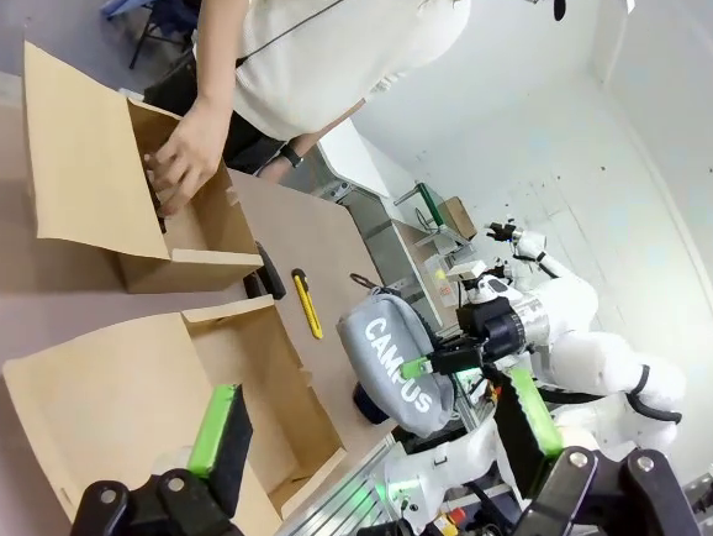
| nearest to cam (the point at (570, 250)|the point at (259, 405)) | the point at (259, 405) |
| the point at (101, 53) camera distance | 1.81 m |
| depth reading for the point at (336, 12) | 0.71 m |
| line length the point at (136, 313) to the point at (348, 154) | 1.51 m |
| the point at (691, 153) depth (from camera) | 2.39 m |
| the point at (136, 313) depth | 0.49 m |
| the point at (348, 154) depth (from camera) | 1.88 m |
